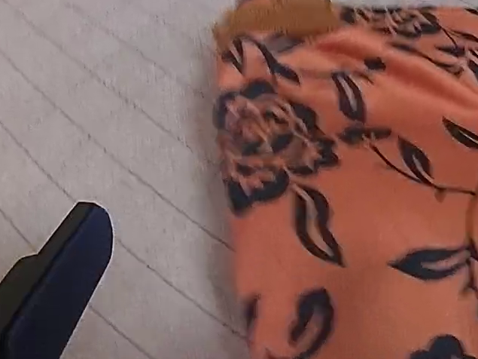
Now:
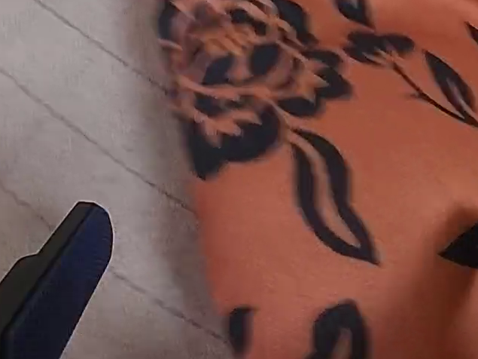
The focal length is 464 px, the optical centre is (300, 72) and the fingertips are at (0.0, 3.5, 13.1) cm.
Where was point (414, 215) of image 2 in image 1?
[373, 239]
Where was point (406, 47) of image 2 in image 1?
[385, 135]
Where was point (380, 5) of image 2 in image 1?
[372, 107]
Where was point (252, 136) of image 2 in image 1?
[269, 187]
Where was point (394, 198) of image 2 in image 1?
[359, 228]
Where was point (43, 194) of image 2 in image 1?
[127, 231]
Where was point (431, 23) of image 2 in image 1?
[412, 118]
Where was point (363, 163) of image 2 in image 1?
[341, 206]
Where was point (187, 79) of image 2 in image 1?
[232, 153]
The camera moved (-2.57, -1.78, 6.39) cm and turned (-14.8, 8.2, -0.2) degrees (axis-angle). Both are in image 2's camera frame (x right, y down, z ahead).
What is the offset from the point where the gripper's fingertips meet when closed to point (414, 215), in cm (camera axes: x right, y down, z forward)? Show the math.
Match in image 1: (373, 239)
Lens distortion: large, but it mostly cancels out here
Without the rotation = (373, 239) rotated by (14.8, -8.2, 0.2) degrees = (303, 111)
Disparity in x = 303 - 414 = -111 px
Pixels from centre = 303 - 300 = 3 px
Depth = (focal length * move right - pixels from centre * move ahead) / disparity = (464 * (-2.57) - 3 * 6.39) / (-111) = (-1192.48 - 19.17) / (-111) = -1211.65 / (-111) = 10.9 cm
Right of the camera: about 2.8 cm
Down from the camera: about 3.6 cm
Offset = (right, down, depth) - fingertips = (2.8, 3.6, 10.9) - (0.0, 3.5, 13.1) = (2.8, 0.1, -2.2) cm
Would closing now pinch that exact spot? maybe
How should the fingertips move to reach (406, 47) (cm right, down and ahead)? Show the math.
Match in image 1: (385, 135)
Lens distortion: small
Without the rotation = (385, 135) rotated by (14.8, -8.2, 0.2) degrees = (317, 14)
Disparity in x = 317 - 406 = -89 px
Pixels from centre = 317 - 300 = 17 px
Depth = (focal length * move right - pixels from centre * move ahead) / disparity = (464 * (-2.57) - 17 * 6.39) / (-89) = (-1192.48 - 108.63) / (-89) = -1301.11 / (-89) = 14.6 cm
Right of the camera = (x - centre x) * depth / focal length = (406 - 300) * 14.6 / 464 = 3.3 cm
Down from the camera = (y - centre y) * depth / focal length = (47 - 72) * 14.6 / 464 = -0.8 cm
Offset = (right, down, depth) - fingertips = (3.3, -0.8, 14.6) - (0.0, 3.5, 13.1) = (3.3, -4.3, 1.5) cm
Would closing now pinch that exact spot? no
